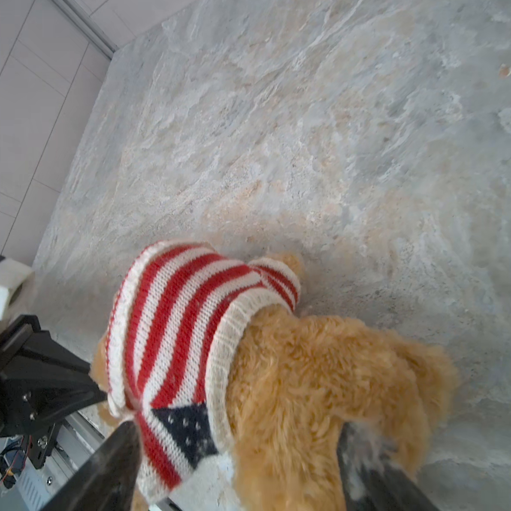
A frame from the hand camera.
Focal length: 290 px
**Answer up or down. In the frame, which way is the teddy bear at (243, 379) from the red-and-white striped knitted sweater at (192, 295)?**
down

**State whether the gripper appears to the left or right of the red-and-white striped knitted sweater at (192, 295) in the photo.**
right

